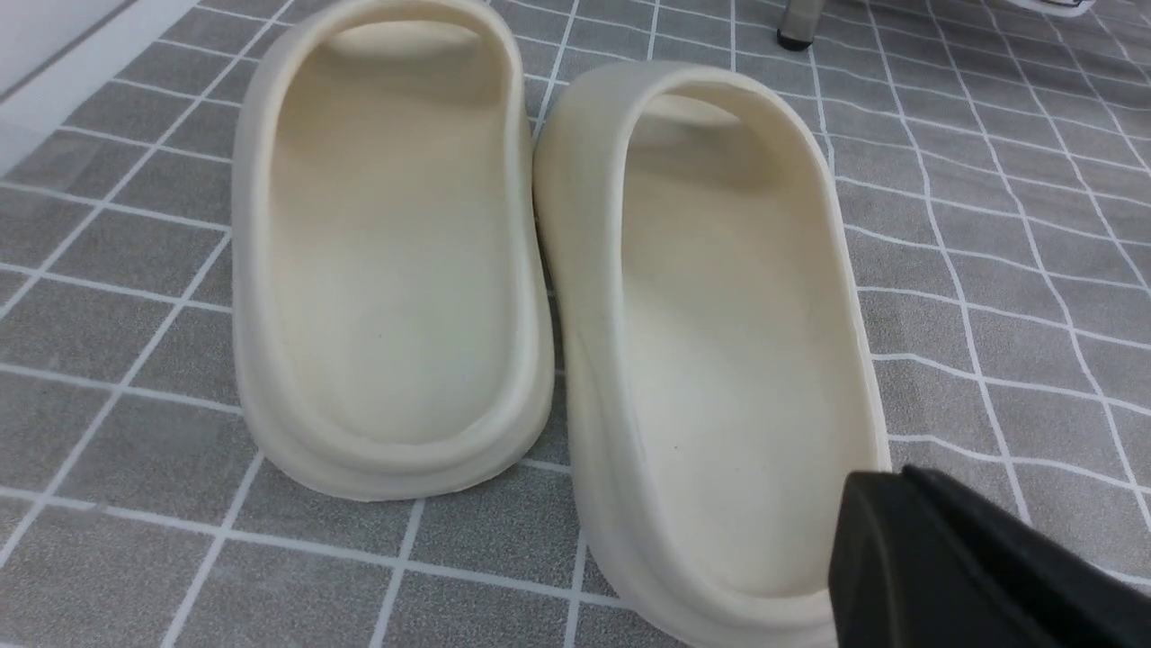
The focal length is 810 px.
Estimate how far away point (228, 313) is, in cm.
27.0
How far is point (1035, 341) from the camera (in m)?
0.327
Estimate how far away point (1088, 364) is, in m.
0.324
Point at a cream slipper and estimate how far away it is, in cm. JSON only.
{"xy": [719, 342], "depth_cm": 27.1}
